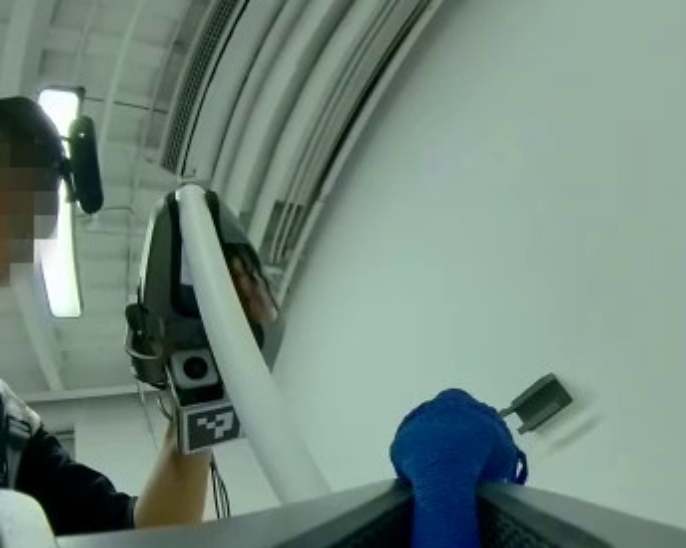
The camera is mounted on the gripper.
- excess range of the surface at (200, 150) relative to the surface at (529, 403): 89.9 centimetres.
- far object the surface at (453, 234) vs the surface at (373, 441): The surface at (373, 441).
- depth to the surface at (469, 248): 95.9 centimetres.
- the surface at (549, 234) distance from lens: 71.8 centimetres.
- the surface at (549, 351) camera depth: 66.8 centimetres.
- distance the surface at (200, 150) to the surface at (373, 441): 163.2 centimetres.
